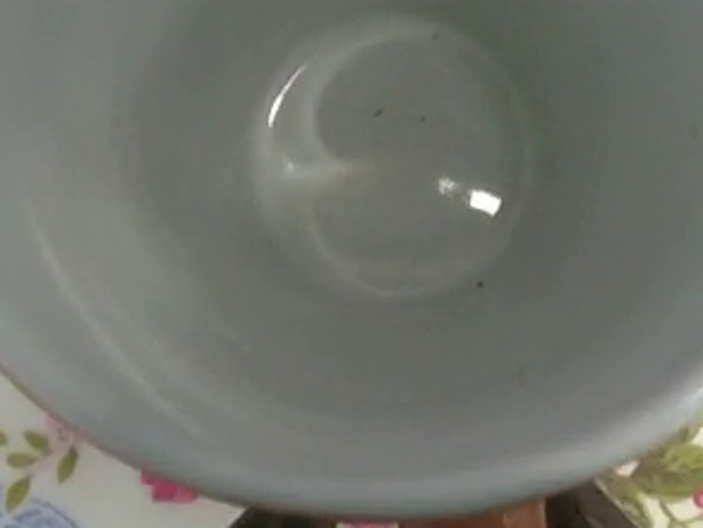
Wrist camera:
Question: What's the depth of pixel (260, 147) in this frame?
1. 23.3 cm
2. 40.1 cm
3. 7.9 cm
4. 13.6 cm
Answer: 4

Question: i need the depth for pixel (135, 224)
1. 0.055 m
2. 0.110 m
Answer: 2

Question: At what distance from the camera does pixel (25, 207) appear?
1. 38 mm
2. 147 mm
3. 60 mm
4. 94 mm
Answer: 4

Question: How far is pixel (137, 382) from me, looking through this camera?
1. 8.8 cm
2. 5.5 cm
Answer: 1

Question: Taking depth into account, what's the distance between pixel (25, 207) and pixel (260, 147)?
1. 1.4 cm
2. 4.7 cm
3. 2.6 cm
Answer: 2

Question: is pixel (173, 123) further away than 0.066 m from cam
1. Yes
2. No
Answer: 1

